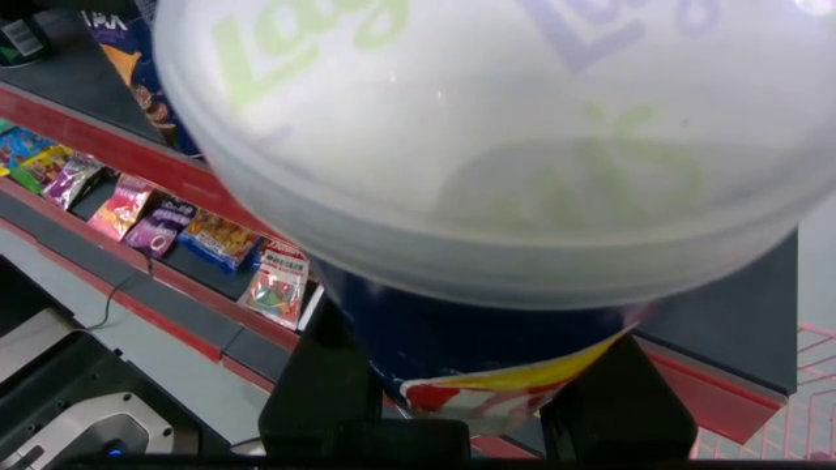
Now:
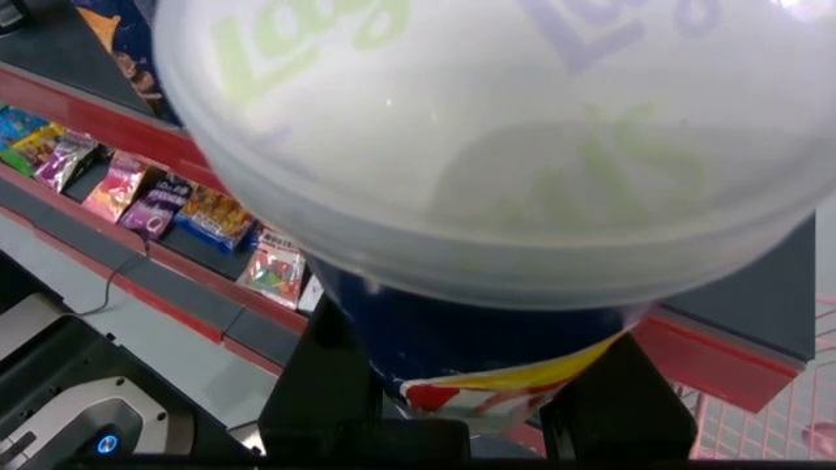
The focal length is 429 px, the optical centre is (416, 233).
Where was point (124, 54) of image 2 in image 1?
[142, 86]
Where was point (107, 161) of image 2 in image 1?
[114, 180]
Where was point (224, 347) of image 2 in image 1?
[222, 366]
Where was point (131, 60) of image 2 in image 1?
[148, 92]
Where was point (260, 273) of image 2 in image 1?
[261, 293]
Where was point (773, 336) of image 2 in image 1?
[756, 368]
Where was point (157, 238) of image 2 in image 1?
[160, 257]
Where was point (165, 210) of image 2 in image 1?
[169, 229]
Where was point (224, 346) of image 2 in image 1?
[222, 365]
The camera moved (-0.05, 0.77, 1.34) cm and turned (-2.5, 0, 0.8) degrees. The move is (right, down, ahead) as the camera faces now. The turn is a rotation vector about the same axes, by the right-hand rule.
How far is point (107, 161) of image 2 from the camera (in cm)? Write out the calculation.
Match in image 1: (114, 180)
Lens distortion: small
Without the rotation = (114, 180) rotated by (2.5, 0, -0.8) degrees = (111, 165)
Shift in x = 111 − 107 = 4 px, too small to triangulate
Depth ≈ 92.6 cm
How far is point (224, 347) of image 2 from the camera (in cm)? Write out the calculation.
Match in image 1: (222, 366)
Lens distortion: small
Without the rotation = (222, 366) rotated by (2.5, 0, -0.8) degrees = (226, 348)
Shift in x = 226 − 224 = 2 px, too small to triangulate
Depth ≈ 116.7 cm
